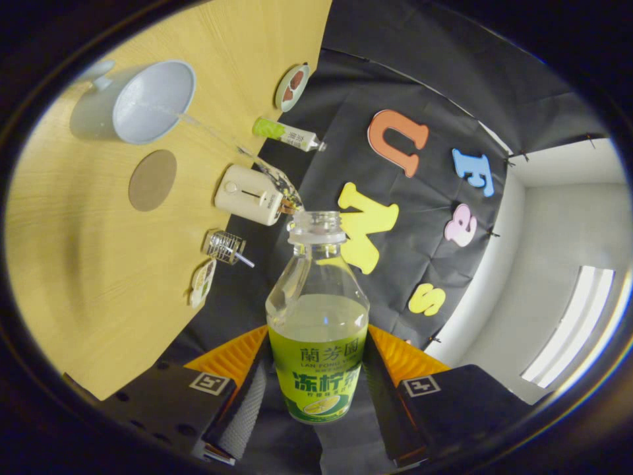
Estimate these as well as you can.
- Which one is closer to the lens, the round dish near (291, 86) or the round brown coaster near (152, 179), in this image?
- The closer one is the round brown coaster.
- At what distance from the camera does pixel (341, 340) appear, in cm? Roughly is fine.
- Pixel (341, 340) sits about 9 cm away.
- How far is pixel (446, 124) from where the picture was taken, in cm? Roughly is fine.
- Approximately 74 cm.
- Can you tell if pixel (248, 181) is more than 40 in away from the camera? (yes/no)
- No
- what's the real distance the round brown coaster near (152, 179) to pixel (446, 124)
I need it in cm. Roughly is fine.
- Estimated: 114 cm.
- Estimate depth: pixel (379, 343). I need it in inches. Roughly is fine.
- Its depth is about 4 in.
